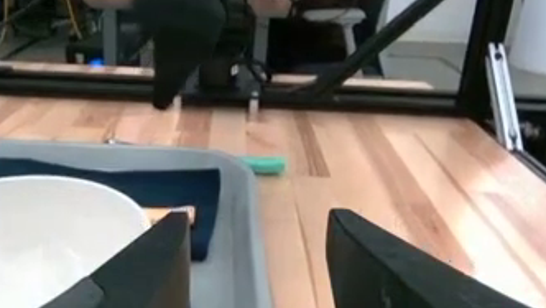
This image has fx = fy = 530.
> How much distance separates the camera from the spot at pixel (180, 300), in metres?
Somewhere near 0.087 metres.
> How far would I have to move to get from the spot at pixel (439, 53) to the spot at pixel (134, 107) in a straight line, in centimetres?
Estimated: 385.7 centimetres.
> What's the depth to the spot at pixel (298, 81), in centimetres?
It's 82.0 centimetres away.
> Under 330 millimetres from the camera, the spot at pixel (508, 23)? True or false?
False.
